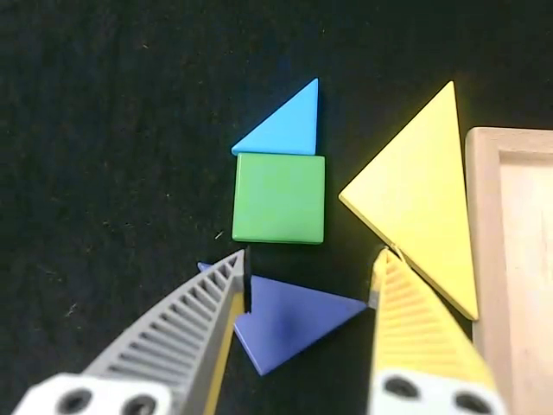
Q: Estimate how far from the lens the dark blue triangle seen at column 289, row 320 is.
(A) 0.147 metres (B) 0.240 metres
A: A
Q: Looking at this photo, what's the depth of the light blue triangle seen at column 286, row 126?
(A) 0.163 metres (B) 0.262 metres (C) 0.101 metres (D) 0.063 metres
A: A
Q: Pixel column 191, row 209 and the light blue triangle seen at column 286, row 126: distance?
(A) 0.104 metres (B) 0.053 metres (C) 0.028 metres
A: B
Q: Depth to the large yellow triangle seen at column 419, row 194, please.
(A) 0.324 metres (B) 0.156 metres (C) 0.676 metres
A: B
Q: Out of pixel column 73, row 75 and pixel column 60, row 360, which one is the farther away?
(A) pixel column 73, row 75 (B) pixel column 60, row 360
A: A
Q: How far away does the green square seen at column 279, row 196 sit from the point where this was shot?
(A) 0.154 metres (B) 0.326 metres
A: A
